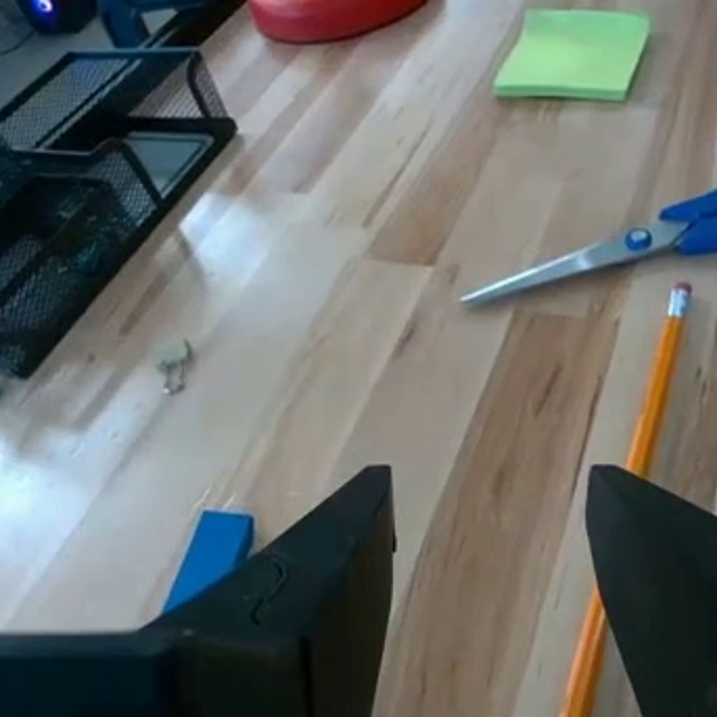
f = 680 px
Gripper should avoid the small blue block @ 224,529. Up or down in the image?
Up
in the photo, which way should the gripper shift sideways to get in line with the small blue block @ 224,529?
Left
